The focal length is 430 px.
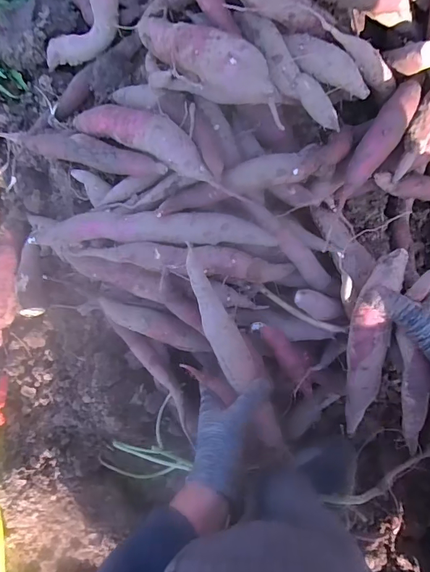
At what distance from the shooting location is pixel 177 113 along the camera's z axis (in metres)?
0.453

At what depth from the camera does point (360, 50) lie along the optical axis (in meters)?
0.412

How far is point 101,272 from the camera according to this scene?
0.484 m

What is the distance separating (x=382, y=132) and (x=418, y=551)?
53.6 centimetres

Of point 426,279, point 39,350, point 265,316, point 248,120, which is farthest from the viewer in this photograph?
point 39,350

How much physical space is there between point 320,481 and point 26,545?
1.416 feet

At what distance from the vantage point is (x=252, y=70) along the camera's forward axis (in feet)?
1.205

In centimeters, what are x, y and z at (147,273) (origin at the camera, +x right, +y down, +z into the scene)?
(-7.3, -1.3, 46.5)

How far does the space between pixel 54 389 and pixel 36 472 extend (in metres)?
0.103

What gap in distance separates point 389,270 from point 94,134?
340 millimetres

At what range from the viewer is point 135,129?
442mm

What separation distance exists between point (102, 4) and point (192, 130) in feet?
0.588

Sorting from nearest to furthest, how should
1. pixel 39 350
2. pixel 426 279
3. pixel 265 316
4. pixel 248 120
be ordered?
1. pixel 426 279
2. pixel 248 120
3. pixel 265 316
4. pixel 39 350

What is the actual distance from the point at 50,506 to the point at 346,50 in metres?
0.606

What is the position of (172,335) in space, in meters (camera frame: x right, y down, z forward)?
(-0.049, 0.058, 0.496)

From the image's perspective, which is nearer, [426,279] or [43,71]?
[426,279]

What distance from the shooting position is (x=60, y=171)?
1.677 feet

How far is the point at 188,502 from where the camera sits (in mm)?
382

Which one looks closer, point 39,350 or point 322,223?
point 322,223

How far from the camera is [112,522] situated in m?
0.554

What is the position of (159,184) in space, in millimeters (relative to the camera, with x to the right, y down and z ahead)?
(-58, -105, 453)

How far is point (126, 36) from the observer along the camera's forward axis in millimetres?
521

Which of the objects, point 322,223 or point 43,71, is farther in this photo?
point 43,71
